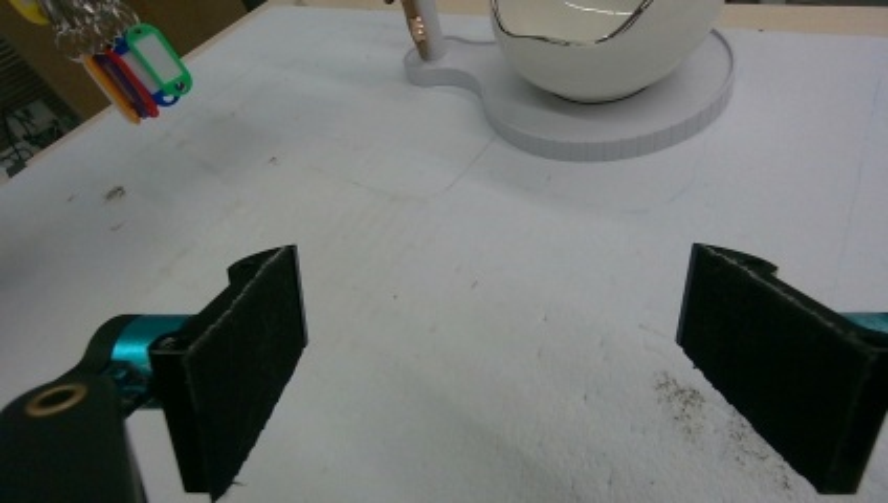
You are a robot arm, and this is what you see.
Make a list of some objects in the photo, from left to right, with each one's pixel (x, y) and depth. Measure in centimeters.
- colorful key tag: [107, 66], 26.3 cm
- colorful key tag: [122, 51], 26.3 cm
- colorful key tag: [145, 101], 27.7 cm
- colorful key tag: [147, 45], 27.0 cm
- white ceramic bowl: [583, 51], 24.3 cm
- gray plastic tray: [675, 110], 27.4 cm

